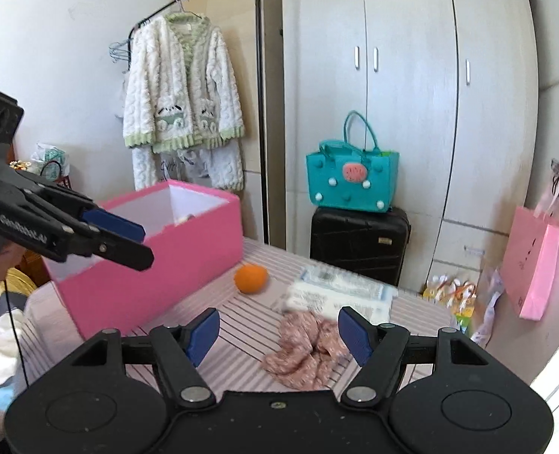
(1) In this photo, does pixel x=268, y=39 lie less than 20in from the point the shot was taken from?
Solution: No.
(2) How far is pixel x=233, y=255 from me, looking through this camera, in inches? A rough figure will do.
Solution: Approx. 17in.
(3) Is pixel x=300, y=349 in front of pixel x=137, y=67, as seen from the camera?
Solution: Yes.
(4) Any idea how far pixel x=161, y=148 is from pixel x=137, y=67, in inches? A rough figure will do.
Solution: Approx. 15in.
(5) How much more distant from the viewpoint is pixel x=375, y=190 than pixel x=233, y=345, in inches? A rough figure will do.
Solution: Approx. 24in.
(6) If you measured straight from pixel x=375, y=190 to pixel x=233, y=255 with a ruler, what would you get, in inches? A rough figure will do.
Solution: Approx. 26in.
